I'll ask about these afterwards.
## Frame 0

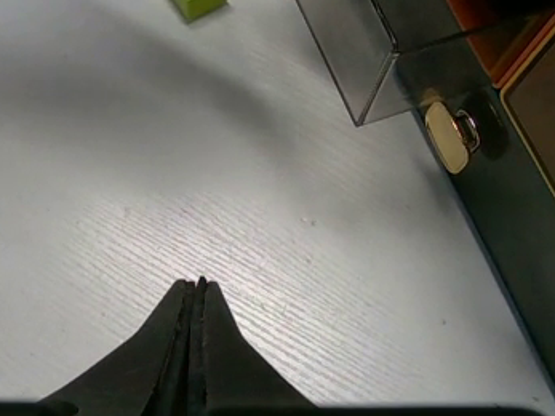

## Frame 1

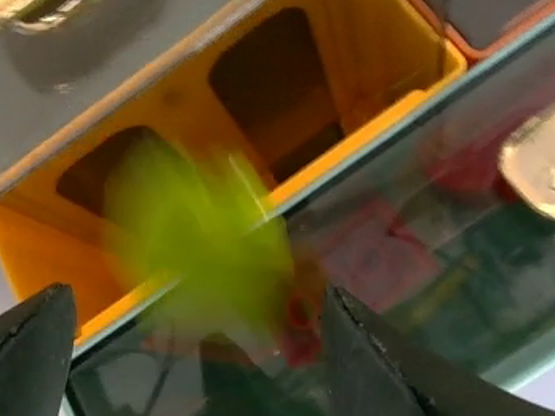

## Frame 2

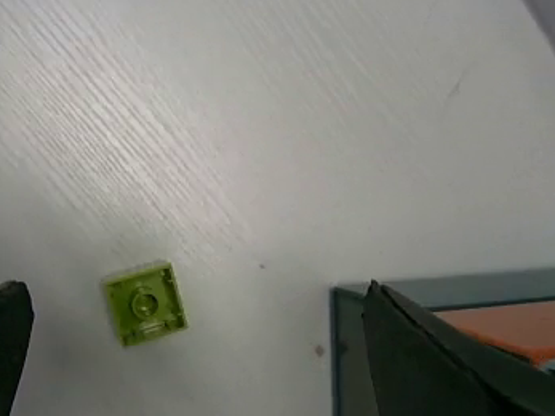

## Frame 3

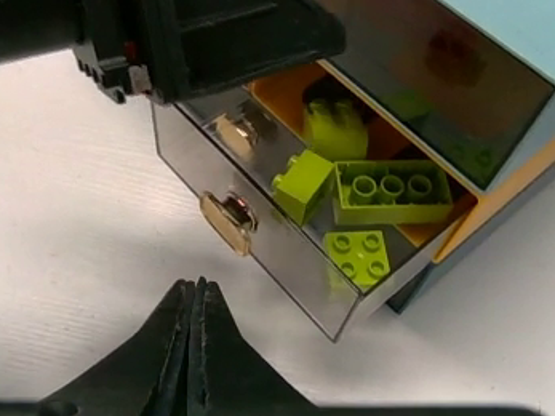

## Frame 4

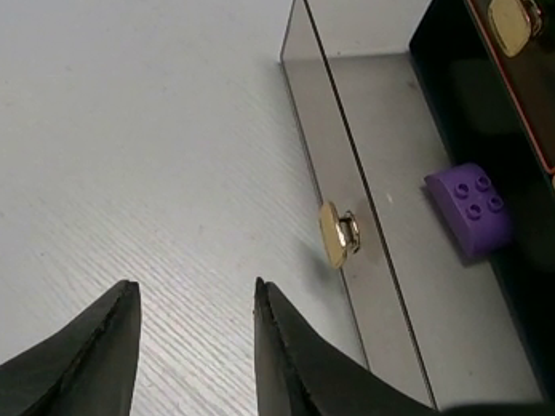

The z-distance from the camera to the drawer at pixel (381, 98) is 47.8 cm.
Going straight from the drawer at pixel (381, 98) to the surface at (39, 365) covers 41.7 cm.
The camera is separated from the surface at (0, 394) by 7.8 cm.
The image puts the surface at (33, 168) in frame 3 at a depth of 47.0 cm.
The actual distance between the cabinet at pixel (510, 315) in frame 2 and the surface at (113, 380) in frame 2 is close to 18.2 cm.
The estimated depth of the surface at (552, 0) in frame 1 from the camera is 19.4 cm.
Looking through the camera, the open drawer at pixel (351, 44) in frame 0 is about 27.2 cm away.
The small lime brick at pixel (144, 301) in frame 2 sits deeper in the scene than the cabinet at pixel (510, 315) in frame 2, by 4.4 cm.
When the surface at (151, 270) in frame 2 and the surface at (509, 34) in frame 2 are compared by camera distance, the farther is the surface at (509, 34) in frame 2.
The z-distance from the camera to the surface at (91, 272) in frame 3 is 43.2 cm.
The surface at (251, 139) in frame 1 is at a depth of 29.6 cm.
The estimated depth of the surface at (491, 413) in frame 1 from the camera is 7.6 cm.
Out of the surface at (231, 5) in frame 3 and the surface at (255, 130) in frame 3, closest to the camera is the surface at (231, 5) in frame 3.
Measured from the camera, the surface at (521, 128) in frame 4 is 38.7 cm away.
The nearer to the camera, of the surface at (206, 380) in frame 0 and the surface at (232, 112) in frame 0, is the surface at (206, 380) in frame 0.
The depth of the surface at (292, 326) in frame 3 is 42.7 cm.
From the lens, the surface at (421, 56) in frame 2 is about 34.4 cm away.
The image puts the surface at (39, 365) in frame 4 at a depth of 9.0 cm.
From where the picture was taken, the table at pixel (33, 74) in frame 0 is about 38.5 cm away.
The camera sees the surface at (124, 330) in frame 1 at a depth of 19.4 cm.
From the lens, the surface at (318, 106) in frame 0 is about 39.7 cm away.
